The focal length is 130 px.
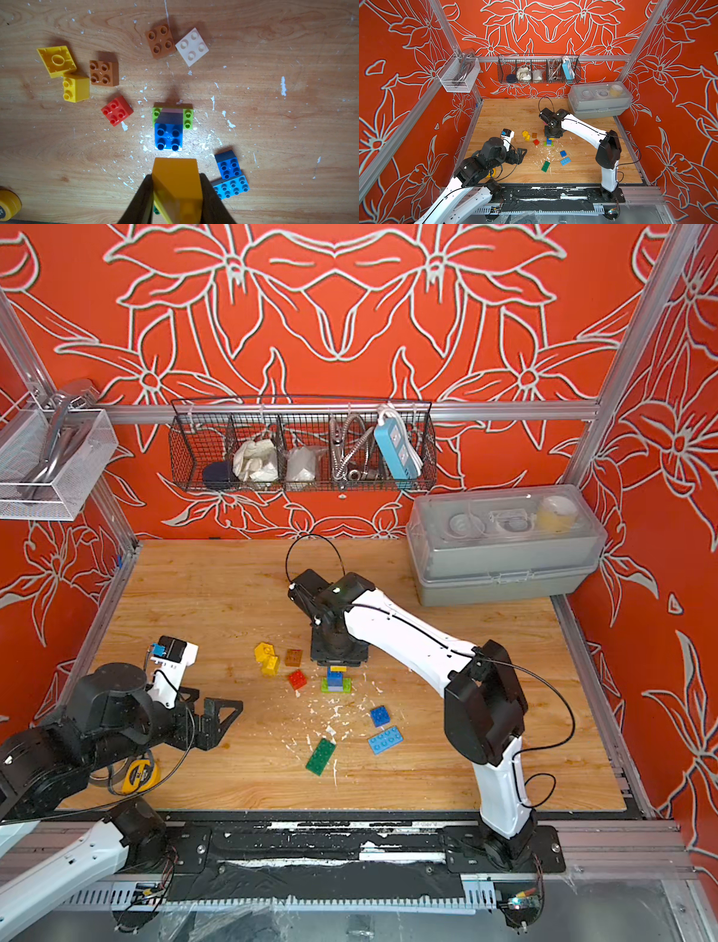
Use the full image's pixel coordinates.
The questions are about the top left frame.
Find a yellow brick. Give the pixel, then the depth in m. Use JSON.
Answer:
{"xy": [175, 193], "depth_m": 0.071}

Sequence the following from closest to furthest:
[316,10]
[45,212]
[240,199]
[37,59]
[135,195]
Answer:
1. [135,195]
2. [316,10]
3. [37,59]
4. [240,199]
5. [45,212]

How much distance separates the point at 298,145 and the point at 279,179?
6.6cm

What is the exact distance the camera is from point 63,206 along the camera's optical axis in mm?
273

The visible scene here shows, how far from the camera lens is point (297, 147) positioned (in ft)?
0.684

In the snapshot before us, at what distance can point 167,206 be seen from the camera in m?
0.075

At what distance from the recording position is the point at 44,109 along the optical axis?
21.7 centimetres

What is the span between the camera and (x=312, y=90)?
0.185 metres

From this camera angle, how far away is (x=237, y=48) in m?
0.176

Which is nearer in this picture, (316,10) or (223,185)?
(316,10)

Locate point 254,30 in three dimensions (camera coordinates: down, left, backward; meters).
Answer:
(-0.099, -0.106, -0.169)

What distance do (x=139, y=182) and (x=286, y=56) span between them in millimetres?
310

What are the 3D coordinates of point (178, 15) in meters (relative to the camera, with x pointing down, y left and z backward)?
(-0.118, -0.004, -0.170)

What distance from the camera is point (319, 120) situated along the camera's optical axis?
195mm

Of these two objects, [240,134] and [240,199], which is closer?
[240,134]

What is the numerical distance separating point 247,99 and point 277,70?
0.175 ft

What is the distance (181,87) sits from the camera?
0.637ft

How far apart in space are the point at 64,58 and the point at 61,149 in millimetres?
160
